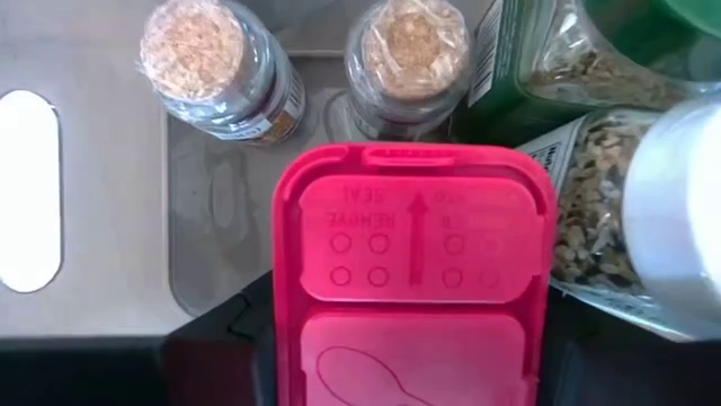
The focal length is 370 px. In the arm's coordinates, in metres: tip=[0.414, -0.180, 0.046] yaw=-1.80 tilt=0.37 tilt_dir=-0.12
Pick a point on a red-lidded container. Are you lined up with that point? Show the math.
Red-lidded container: pixel (411, 271)
Where the gripper would land: (393, 263)
Error right in the image ≈ 0.001 m
Error up in the image ≈ 0.006 m, after correcting for the viewing angle (in raw pixels, the point is below the landing spot)
Image right, in the arm's axes = (cos(yaw), sin(yaw)) = (cos(-1.80), sin(-1.80)) = (-0.227, -0.974)
Image up, in the arm's axes = (-sin(yaw), cos(yaw)) = (0.974, -0.227)
Move = error right · image right + error up · image up = 0.001 · (-0.227, -0.974) + 0.006 · (0.974, -0.227) = (0.006, -0.002) m
Goal = tip + move = (0.414, -0.180) + (0.006, -0.002) = (0.420, -0.182) m
Distance to move = √(0.006² + (-0.002)²) = 0.006 m
Lined up (within 0.02 m)? 0.006 < 0.02, so yes
